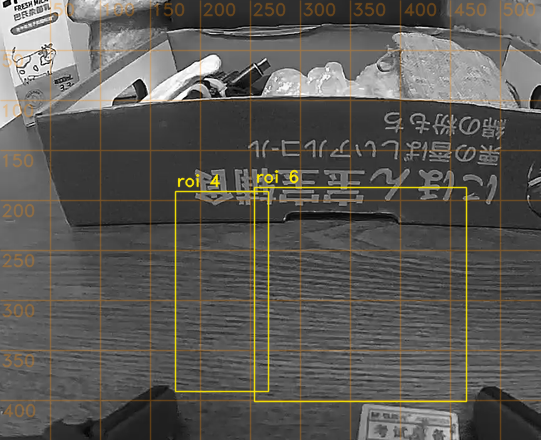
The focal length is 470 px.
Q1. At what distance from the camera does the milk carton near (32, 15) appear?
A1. 40.0 centimetres.

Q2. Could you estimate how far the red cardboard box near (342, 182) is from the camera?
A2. 22.7 centimetres.

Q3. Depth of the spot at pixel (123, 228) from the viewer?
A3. 25.7 centimetres.

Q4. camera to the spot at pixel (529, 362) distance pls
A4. 15.6 centimetres.

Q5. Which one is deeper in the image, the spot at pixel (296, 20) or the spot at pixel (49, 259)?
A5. The spot at pixel (296, 20).

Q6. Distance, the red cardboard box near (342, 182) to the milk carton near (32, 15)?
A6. 38.2 centimetres.

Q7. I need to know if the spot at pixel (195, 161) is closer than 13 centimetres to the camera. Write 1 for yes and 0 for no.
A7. 0

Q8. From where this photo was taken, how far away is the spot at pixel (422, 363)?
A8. 16.3 centimetres.

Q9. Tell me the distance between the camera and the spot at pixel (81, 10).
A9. 41.8 centimetres.

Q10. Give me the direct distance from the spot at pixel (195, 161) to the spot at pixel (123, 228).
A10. 6.3 centimetres.

